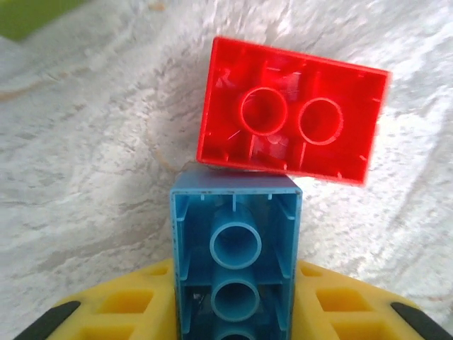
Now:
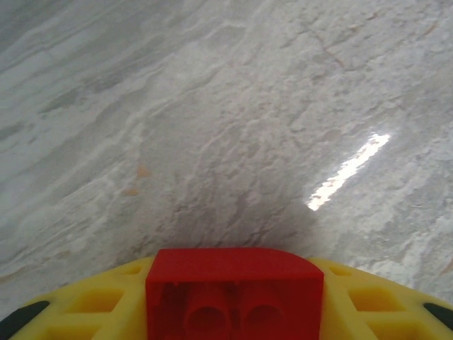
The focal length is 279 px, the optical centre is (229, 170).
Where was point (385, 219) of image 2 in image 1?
[414, 67]
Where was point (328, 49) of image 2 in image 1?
out of view
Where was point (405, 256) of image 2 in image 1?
[431, 110]
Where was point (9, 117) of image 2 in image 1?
out of view
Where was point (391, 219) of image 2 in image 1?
[420, 69]
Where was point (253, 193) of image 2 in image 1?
[283, 23]
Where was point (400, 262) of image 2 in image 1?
[425, 117]
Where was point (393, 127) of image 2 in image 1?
out of view
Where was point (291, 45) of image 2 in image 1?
out of view
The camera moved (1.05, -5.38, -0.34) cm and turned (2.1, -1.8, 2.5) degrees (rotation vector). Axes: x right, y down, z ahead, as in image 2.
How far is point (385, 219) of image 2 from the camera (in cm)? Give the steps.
Match in image 1: (414, 67)
Lens distortion: small
With the camera's turn undone = (414, 67) rotated by (-2.1, 1.8, -2.5) degrees = (420, 68)
Shift in y = 68 − 219 = -151 px
Pixels from centre = 68 − 170 = -102 px
Depth = (focal length × move down − pixels from centre × move ahead) / shift = (279 × (-5.38) − (-102) × (-0.34)) / (-151) = (-1501.02 − 34.68) / (-151) = -1535.7 / (-151) = 10.2 cm
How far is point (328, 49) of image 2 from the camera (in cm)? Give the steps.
Match in image 1: out of view, so can't triangulate
Depth ≈ 9.1 cm
